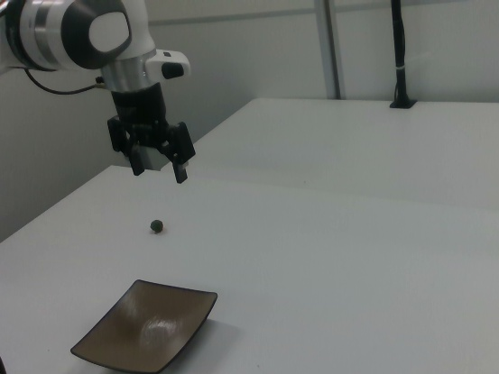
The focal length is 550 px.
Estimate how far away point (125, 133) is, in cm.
93.5
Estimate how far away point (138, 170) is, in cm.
95.5
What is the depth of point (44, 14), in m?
0.687
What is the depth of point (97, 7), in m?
0.698
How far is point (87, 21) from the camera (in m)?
0.684
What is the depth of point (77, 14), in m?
0.679
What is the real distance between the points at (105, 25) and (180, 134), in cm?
20.7
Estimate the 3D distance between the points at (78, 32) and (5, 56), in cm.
12.3
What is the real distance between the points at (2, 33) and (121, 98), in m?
0.177
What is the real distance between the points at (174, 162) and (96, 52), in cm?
23.1
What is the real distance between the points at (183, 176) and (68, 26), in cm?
30.2
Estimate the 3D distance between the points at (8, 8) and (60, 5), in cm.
8.8
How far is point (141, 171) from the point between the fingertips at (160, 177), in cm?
4.3
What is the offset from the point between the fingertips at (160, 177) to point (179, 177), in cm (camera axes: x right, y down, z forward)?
3.9, 0.4, -3.3
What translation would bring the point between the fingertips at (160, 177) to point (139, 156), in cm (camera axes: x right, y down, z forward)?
-3.8, -3.7, 0.8
